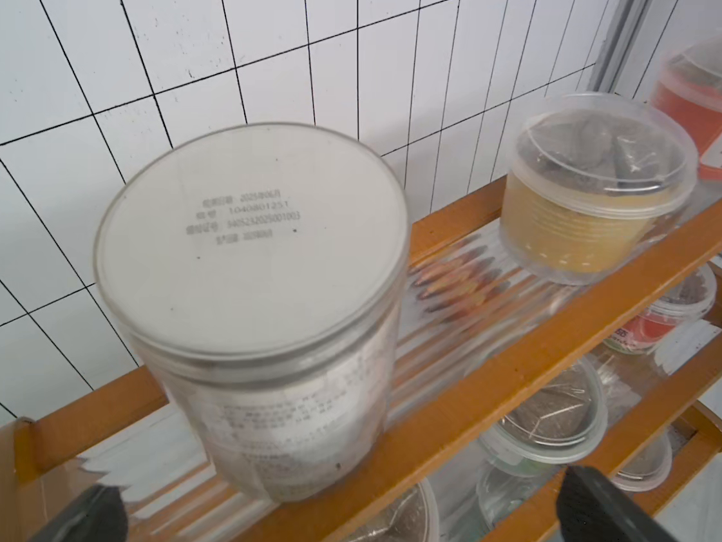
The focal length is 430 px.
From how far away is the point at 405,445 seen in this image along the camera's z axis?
0.179 m

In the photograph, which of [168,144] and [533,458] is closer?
[533,458]

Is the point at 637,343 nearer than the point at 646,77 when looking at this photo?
Yes

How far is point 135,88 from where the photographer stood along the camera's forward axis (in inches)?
12.44

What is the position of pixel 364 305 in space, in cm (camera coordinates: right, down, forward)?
(0.1, 0.8, 11.2)

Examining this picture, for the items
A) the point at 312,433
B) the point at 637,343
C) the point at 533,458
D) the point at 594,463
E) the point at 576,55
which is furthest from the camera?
the point at 576,55

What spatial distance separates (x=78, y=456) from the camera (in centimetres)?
18.2

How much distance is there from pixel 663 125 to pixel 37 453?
32.4 cm

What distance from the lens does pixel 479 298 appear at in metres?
0.227

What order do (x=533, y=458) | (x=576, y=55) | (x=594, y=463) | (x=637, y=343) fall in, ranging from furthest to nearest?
(x=576, y=55) → (x=637, y=343) → (x=594, y=463) → (x=533, y=458)

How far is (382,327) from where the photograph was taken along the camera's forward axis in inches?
4.90

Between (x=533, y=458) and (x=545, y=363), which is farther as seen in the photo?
(x=533, y=458)

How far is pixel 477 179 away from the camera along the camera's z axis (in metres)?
0.726

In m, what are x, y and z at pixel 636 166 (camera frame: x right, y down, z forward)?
(0.120, -0.044, 0.205)

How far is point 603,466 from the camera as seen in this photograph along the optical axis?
30.8 cm

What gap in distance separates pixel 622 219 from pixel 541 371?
0.071m

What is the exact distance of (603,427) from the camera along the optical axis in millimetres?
271

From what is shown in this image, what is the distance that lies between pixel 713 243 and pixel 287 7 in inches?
13.20

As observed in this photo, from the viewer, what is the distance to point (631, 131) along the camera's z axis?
22.1cm

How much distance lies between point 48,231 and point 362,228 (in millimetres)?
347

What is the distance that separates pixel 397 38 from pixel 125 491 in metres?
0.455

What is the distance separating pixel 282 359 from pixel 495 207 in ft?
0.645

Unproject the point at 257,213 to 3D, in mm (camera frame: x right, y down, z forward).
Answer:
(-31, -16, 127)
